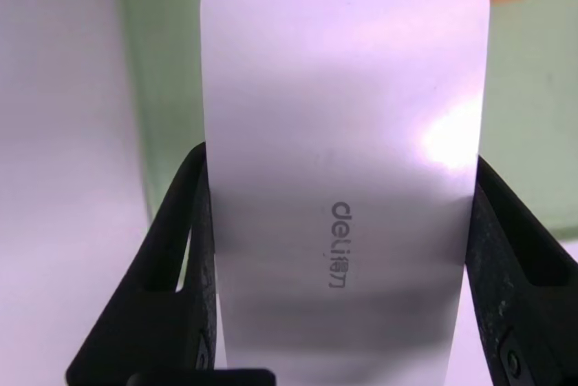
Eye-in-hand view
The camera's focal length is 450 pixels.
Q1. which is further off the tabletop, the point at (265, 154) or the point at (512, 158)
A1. The point at (265, 154)

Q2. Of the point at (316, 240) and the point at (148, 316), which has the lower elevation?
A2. The point at (316, 240)

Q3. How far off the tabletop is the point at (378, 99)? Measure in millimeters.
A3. Approx. 184 millimeters

